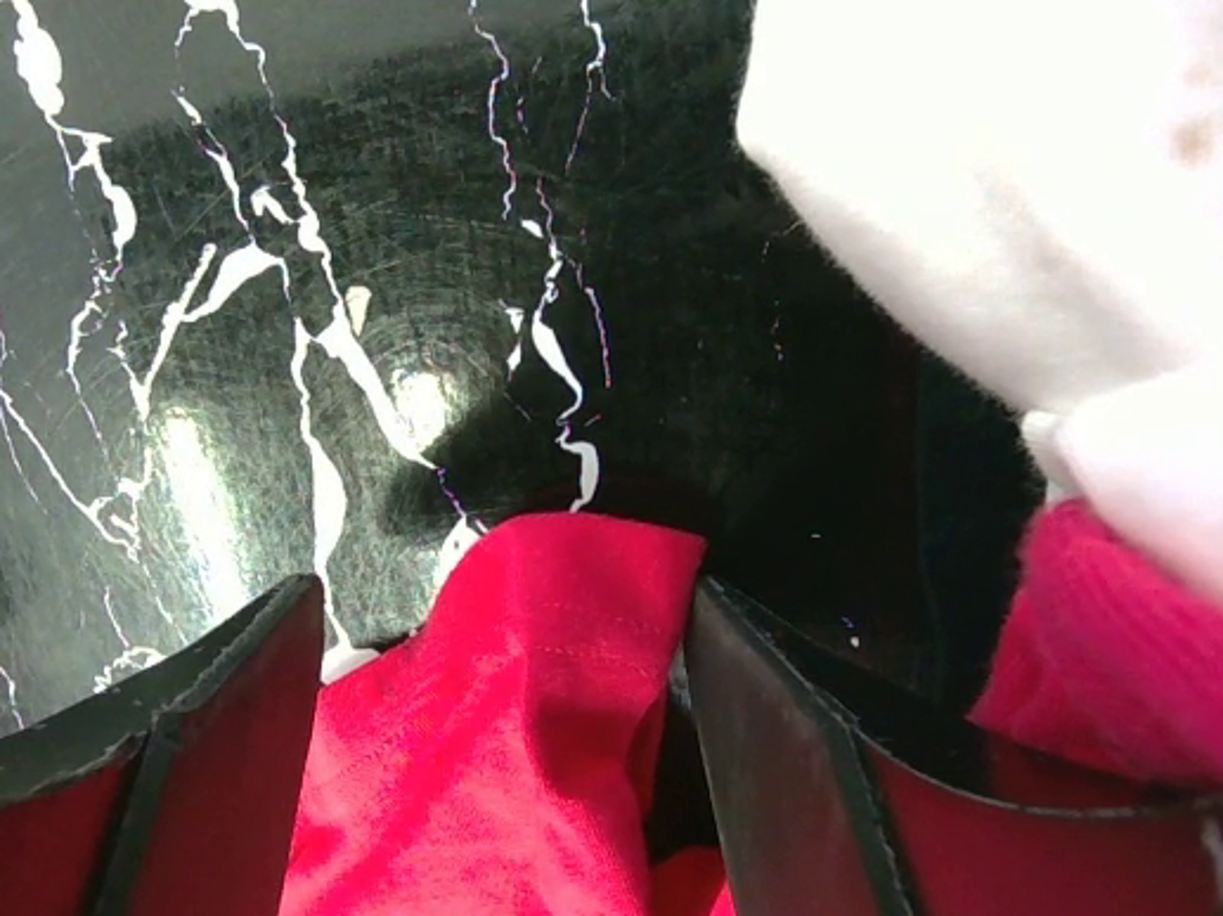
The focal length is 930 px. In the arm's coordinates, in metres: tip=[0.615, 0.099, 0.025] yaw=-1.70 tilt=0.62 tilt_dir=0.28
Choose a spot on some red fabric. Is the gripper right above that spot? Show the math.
Red fabric: pixel (471, 886)
Going straight down, the gripper lands at: (500, 597)
Error right in the image ≈ -0.005 m
Error up in the image ≈ -0.056 m
Image right, in the arm's axes = (cos(yaw), sin(yaw)) = (cos(-1.70), sin(-1.70)) = (-0.129, -0.992)
Image up, in the arm's axes = (-sin(yaw), cos(yaw)) = (0.992, -0.129)
Move = error right × image right + error up × image up = -0.005 × (-0.129, -0.992) + (-0.056) × (0.992, -0.129) = (-0.055, 0.012) m
New position = tip + move = (0.615, 0.099) + (-0.055, 0.012) = (0.560, 0.111) m
Length of the move = √((-0.055)² + 0.012²) = 0.056 m
Lined up (within 0.02 m)? 0.056 ≥ 0.02, so no
